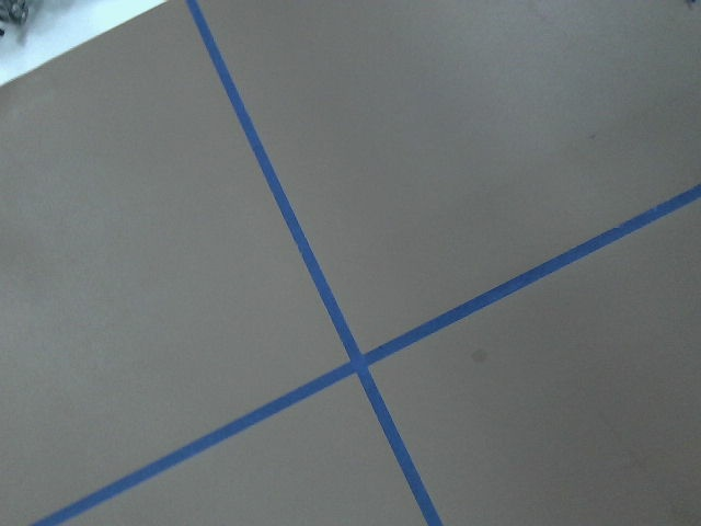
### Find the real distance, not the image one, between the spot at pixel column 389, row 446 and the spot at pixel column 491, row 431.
78 mm

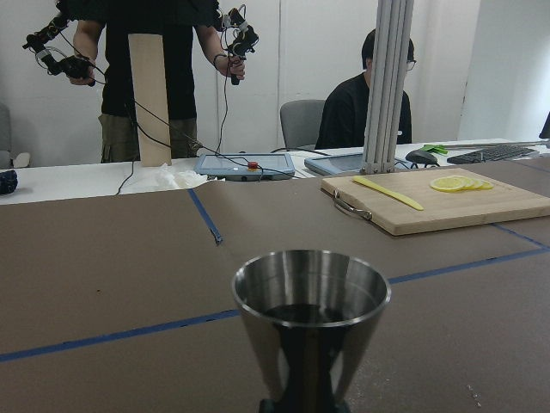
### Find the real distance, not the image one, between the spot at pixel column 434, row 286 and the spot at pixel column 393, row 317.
82 mm

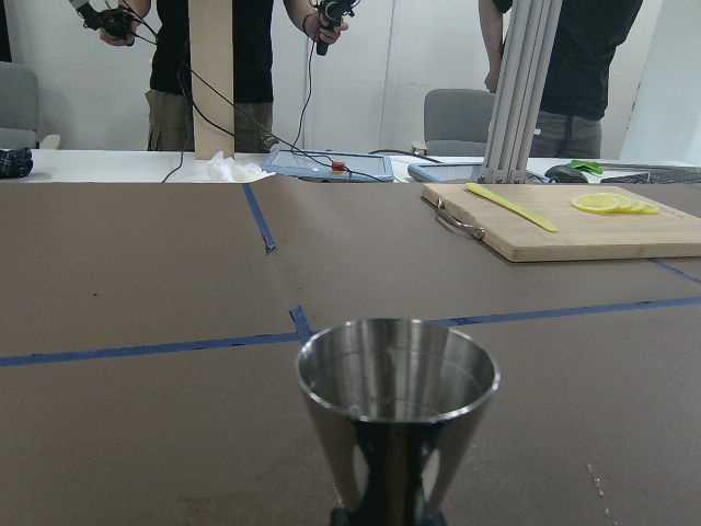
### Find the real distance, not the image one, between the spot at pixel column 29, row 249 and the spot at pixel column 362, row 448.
420 mm

